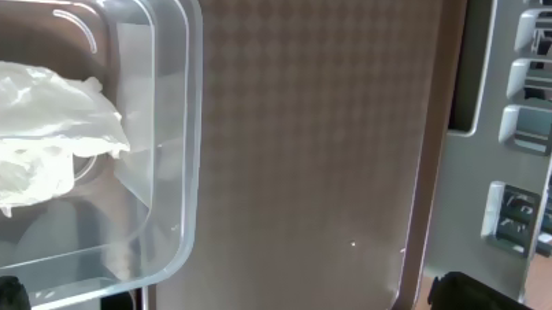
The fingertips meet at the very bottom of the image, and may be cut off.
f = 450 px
fingertips to the crumpled white paper at (6, 132) along approach axis = 9.8 cm
the crumpled white paper at (6, 132) horizontal side vs hand = left
